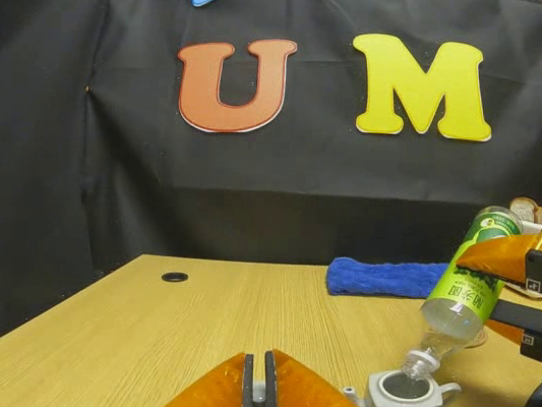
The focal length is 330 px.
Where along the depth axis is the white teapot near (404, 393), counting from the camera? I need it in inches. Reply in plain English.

7.7 in from the camera.

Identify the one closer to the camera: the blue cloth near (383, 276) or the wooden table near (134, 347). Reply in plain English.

The wooden table is nearer.

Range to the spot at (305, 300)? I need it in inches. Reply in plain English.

Close to 21.0 in.

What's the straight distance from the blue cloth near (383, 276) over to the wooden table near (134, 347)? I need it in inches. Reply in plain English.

Somewhere around 18.7 in.

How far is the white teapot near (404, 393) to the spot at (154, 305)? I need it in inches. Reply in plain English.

approx 15.8 in

